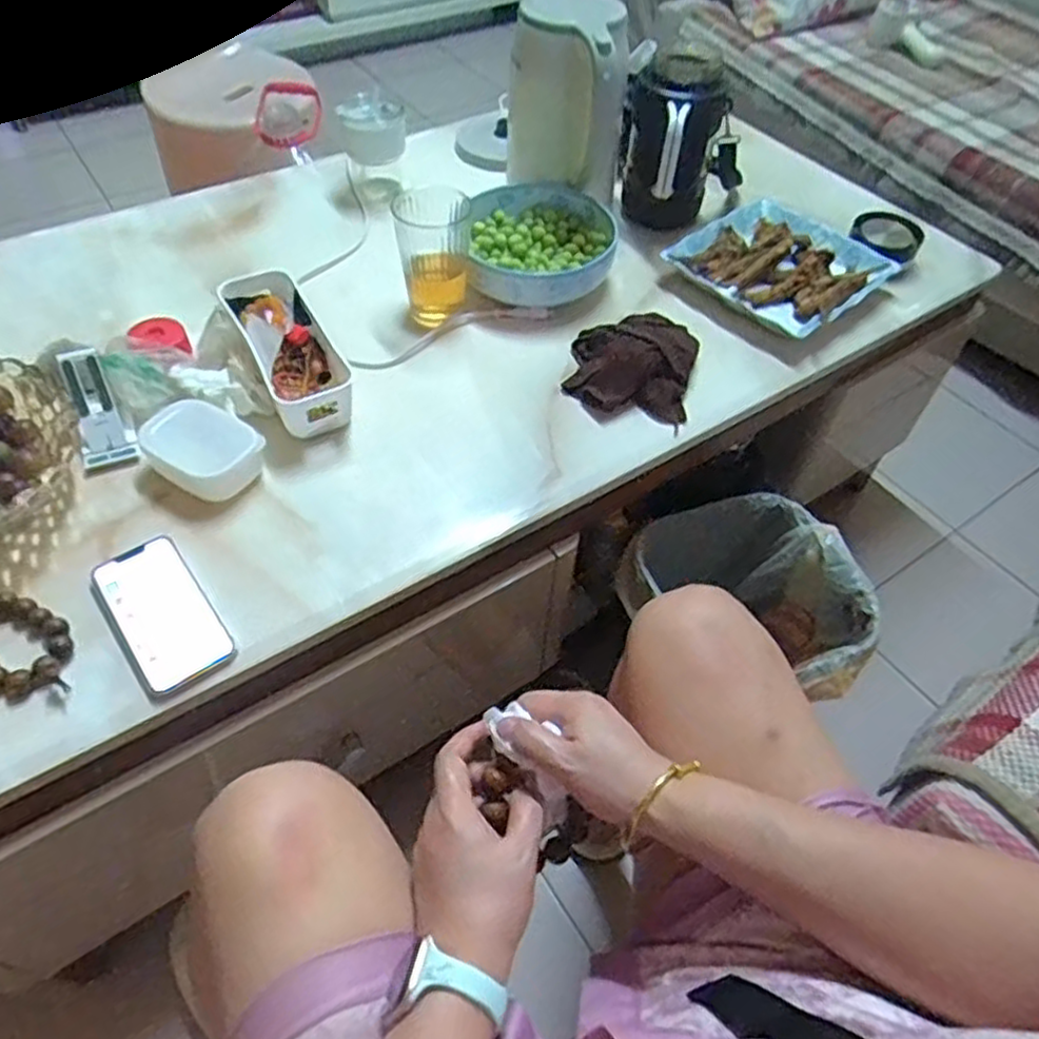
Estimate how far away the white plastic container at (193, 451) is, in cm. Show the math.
Opposite edges: (153, 415), (253, 483)
Physical size across the line of sight ≈ 11.4 cm
Size in pixels = √((253 - 153)² + (483 - 415)²) = 121 px
Focal length ≈ 740 px
Depth = focal length · physical size / size in pixels = 740 · 11.4 / 121 = 69.7 cm
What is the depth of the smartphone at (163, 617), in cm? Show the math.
Opposite edges: (126, 551), (197, 681)
Physical size across the line of sight ≈ 12.3 cm
Size in pixels = √((197 - 126)² + (681 - 551)²) = 148 px
Depth = focal length · physical size / size in pixels = 740 · 12.3 / 148 = 61.5 cm
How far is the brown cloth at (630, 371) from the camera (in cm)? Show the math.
Opposite edges: (571, 349), (692, 372)
Physical size across the line of sight ≈ 13.7 cm
Size in pixels = √((692 - 571)² + (372 - 349)²) = 123 px
Depth = focal length · physical size / size in pixels = 740 · 13.7 / 123 = 82.4 cm
